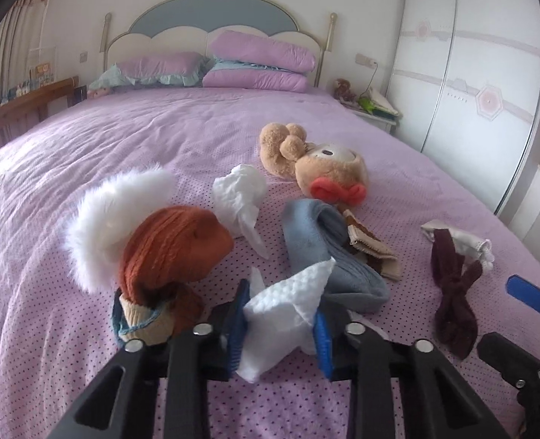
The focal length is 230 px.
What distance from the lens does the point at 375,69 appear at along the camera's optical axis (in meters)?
1.497

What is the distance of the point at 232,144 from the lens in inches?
13.53

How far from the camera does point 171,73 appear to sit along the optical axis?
41.64 inches

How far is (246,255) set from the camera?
15.9 cm

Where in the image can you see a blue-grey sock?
(326, 255)

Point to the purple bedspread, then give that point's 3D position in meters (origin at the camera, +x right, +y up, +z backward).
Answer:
(164, 134), at (-0.189, 0.152, -0.366)

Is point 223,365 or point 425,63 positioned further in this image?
point 425,63

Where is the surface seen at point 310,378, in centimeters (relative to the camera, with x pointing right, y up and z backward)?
(1.9, -7.8, -9.3)

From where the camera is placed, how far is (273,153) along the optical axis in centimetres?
22.9

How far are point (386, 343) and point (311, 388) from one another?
5.0 centimetres

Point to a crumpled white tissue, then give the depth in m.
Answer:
(283, 315), 0.086 m

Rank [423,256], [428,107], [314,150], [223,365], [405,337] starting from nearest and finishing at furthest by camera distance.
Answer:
1. [223,365]
2. [405,337]
3. [423,256]
4. [314,150]
5. [428,107]

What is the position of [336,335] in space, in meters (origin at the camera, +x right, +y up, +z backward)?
(0.023, -0.041, -0.072)

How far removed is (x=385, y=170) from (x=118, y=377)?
40.3 cm

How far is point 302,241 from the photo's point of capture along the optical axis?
14.4cm

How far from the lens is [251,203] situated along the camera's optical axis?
6.52 inches

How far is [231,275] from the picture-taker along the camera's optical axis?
14.5 centimetres

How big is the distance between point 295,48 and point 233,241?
133.2 centimetres

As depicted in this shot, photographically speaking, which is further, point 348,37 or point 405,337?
point 348,37

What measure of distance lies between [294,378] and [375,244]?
0.355 ft
